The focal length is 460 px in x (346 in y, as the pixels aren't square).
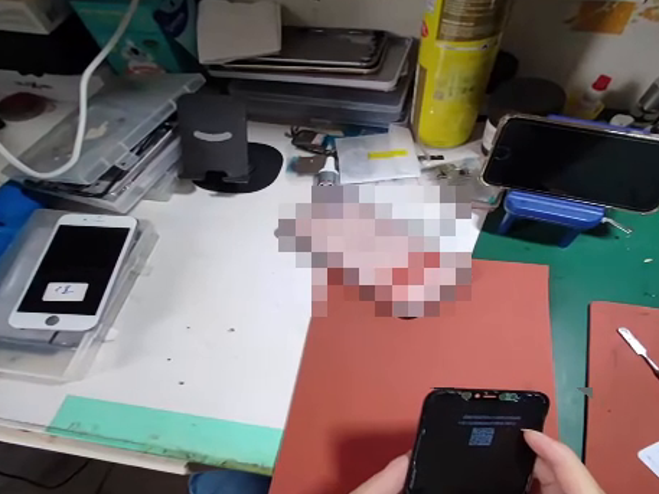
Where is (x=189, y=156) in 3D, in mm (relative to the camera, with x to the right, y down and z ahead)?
(-119, -99, 436)

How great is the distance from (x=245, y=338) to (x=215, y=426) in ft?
0.294

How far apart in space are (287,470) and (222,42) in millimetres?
493

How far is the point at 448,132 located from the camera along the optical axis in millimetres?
472

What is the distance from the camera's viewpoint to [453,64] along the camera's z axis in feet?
1.338

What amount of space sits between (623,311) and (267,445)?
12.13 inches

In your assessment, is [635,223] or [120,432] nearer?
[120,432]

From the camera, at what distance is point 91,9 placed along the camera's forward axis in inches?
19.23

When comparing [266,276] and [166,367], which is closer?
[166,367]

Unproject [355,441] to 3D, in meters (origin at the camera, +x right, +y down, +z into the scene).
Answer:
(0.017, 0.176, 0.287)

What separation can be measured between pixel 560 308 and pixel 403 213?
0.556 ft

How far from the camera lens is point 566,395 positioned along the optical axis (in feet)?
1.012

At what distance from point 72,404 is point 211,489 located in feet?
0.843

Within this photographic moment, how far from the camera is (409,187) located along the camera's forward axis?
0.447m

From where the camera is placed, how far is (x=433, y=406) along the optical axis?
0.664 ft

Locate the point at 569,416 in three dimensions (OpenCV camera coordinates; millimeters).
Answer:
(176, 163, 299)

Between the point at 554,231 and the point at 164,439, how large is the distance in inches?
14.93

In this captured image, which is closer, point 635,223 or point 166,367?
point 166,367

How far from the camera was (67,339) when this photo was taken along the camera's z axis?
0.359 meters

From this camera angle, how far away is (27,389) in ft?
1.135

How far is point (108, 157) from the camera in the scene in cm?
38.7
